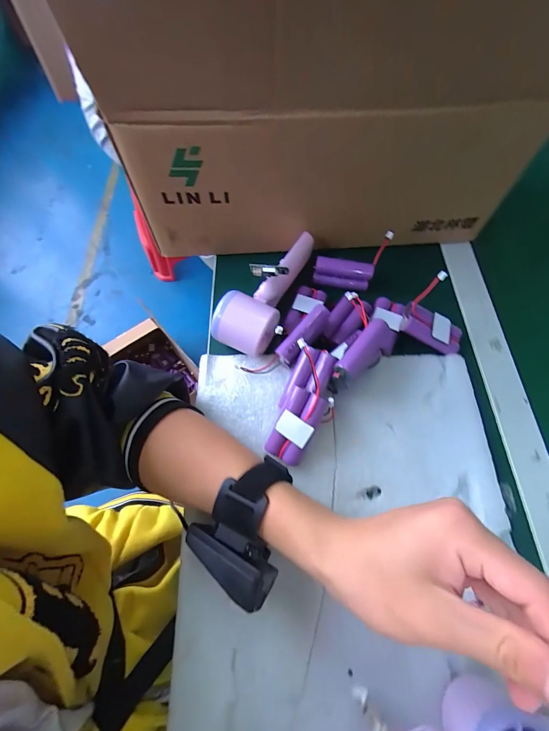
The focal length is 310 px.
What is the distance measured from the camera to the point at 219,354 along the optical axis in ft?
1.124

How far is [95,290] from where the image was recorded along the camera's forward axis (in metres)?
1.213

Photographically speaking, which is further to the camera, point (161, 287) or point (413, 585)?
point (161, 287)

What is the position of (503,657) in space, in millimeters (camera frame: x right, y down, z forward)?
(92, 117, 126)

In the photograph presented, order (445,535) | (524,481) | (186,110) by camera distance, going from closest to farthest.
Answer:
(445,535), (186,110), (524,481)

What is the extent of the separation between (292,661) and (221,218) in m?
0.409

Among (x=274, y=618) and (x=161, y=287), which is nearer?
(x=274, y=618)

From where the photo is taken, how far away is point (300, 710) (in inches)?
8.71

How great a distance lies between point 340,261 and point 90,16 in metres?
0.269

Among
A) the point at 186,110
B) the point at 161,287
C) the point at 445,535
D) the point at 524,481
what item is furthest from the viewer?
the point at 161,287

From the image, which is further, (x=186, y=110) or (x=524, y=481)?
(x=524, y=481)

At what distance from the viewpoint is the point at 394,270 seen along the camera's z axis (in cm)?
40.6

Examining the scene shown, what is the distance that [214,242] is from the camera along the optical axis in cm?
38.6

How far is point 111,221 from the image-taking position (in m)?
1.500

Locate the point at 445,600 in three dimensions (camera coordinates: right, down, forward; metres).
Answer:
(0.078, 0.108, 0.144)

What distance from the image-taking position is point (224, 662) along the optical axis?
232 millimetres

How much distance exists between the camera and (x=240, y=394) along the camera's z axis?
32.1 centimetres

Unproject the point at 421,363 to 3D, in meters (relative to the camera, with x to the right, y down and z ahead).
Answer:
(0.157, -0.003, 0.337)

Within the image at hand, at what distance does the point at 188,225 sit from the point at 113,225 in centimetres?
141.6

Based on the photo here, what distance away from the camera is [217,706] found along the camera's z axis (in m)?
0.222

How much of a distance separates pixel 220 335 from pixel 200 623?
0.245m

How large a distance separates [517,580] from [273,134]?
34.4 centimetres

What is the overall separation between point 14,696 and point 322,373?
0.945 ft
